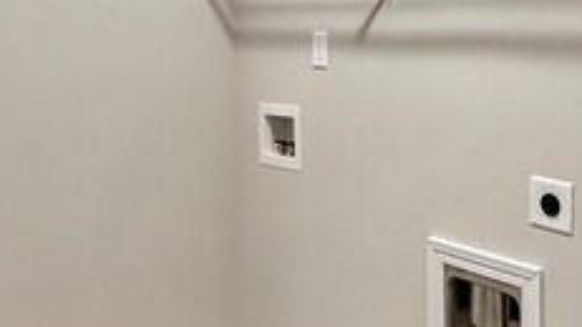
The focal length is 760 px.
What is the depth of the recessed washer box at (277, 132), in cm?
255.5
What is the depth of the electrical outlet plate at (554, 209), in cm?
169.0
